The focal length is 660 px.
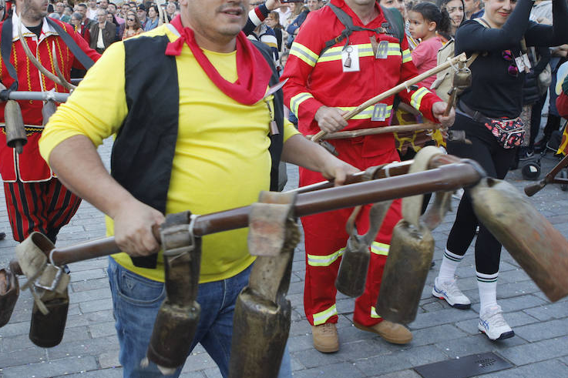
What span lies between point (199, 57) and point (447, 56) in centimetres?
338

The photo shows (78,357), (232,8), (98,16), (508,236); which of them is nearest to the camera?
(508,236)

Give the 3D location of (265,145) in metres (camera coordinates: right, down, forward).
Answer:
(-0.06, -0.15, 2.16)

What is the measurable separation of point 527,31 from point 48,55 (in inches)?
113

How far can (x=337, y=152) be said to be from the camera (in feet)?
12.1

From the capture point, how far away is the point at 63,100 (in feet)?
10.7

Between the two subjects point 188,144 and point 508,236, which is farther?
point 188,144

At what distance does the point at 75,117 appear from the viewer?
5.98ft

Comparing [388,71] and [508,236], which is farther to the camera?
[388,71]

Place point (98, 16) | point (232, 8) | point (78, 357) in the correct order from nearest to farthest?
point (232, 8) → point (78, 357) → point (98, 16)

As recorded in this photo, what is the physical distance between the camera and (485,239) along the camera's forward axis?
4.04 metres

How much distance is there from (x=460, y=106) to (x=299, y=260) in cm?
178

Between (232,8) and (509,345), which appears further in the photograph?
(509,345)

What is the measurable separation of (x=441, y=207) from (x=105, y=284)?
3.33 m

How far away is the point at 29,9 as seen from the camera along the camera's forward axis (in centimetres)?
374

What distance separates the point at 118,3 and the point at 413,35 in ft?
53.9

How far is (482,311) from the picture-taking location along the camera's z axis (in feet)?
13.2

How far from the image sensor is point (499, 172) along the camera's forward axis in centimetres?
412

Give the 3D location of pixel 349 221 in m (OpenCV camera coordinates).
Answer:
(0.20, 0.10, 2.04)

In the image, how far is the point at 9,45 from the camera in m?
3.71

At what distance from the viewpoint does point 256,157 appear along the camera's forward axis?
210cm

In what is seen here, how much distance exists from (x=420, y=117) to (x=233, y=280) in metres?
2.27

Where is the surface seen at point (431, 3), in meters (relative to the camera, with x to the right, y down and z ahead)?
(1.29, -1.65, 5.89)
